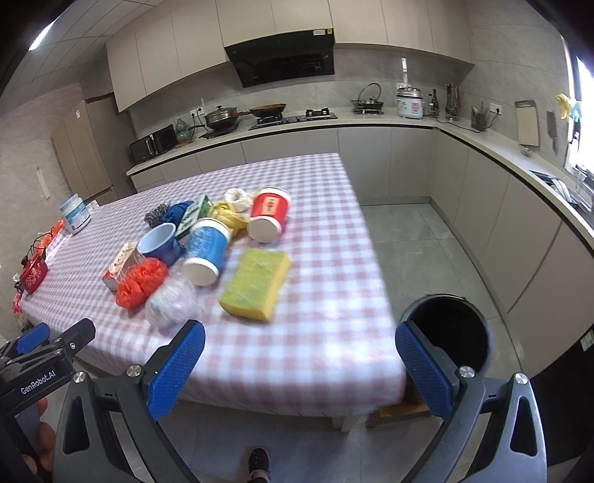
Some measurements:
the red cup at (x=271, y=207) real width:
5.6 cm
the blue label at (x=207, y=243) → the red cup at (x=271, y=207) length:
11.8 cm
depth of the black trash bin:
47.1 cm
farthest of the red cup at (x=271, y=207) and the blue label at (x=207, y=243):
The red cup
